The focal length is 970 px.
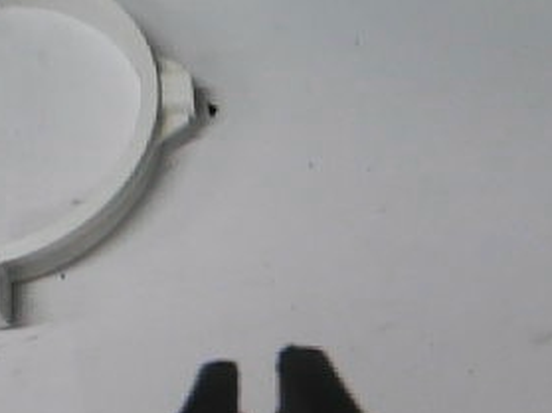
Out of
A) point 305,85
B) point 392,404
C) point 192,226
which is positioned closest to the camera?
point 392,404

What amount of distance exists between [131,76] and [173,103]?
1.15 inches

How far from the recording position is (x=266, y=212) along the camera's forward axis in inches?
13.16

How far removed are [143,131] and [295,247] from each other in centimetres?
6.5

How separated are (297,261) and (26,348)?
92 mm

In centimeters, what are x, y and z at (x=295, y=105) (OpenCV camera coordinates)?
(0.7, -3.7, 35.1)

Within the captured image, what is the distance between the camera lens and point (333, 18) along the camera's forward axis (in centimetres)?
36.6

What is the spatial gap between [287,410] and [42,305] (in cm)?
23.2

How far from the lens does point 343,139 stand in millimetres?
346

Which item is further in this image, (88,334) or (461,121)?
(461,121)

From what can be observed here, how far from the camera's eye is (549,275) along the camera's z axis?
0.33 meters

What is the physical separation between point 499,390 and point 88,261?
0.14 m

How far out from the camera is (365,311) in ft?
1.05

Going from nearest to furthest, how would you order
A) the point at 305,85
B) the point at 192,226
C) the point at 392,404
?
the point at 392,404 < the point at 192,226 < the point at 305,85

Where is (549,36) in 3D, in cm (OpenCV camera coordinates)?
(10.1, -6.3, 36.3)

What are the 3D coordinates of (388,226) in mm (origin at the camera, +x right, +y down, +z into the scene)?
(38, 7, 332)

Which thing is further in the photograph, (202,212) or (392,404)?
(202,212)

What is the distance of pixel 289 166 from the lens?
1.121 feet

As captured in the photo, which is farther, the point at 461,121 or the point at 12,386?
the point at 461,121

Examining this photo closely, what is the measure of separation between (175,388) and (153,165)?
0.255 ft

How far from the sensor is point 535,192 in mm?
337

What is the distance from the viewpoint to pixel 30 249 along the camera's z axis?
1.006ft

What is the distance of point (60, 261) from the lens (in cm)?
32.2
